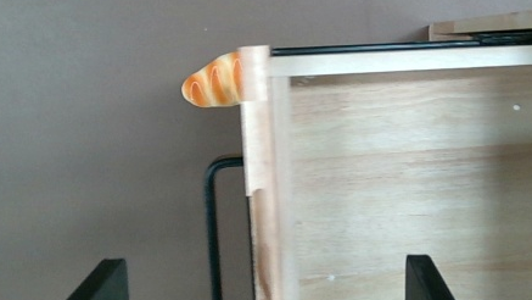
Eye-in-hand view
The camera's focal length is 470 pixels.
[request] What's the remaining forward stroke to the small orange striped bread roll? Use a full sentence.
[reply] Depth-wise, along the approach, the small orange striped bread roll lies in front of the fingers by 0.398 m.
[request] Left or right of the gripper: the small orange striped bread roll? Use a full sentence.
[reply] To bring the tool in line with the small orange striped bread roll, nudge it left.
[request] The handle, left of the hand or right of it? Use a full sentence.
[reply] For alignment with the handle, the direction of travel is left.
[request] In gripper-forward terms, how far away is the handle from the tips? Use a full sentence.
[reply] The remaining forward travel before the fingers are even with the handle is 0.165 m.
